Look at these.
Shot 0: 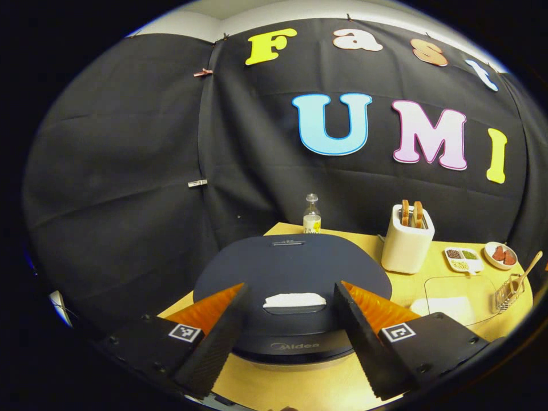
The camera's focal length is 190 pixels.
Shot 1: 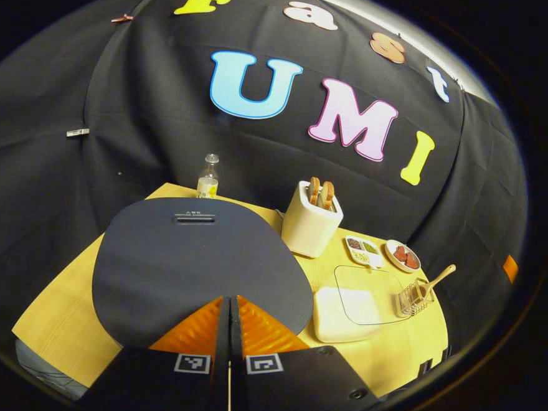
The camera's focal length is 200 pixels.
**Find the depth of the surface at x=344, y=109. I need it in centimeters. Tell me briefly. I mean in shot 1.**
The estimated depth of the surface at x=344, y=109 from the camera is 66.4cm.

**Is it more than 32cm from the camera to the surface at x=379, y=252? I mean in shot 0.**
Yes

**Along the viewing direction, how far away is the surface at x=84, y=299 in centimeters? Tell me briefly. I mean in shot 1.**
The range from the camera to the surface at x=84, y=299 is 19.6cm.

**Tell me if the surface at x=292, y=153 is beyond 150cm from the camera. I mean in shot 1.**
No

